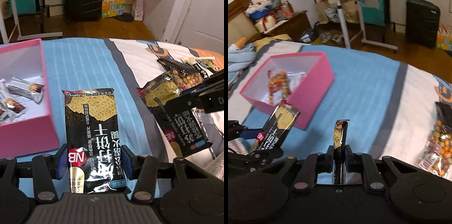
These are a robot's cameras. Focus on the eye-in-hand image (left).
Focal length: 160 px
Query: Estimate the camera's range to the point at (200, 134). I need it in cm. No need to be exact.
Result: 20
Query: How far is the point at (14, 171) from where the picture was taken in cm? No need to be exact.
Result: 7
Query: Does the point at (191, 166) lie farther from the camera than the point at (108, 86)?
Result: No.
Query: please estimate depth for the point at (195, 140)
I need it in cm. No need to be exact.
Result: 20
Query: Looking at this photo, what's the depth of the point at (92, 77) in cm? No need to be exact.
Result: 41
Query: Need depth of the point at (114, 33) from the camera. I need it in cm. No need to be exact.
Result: 139
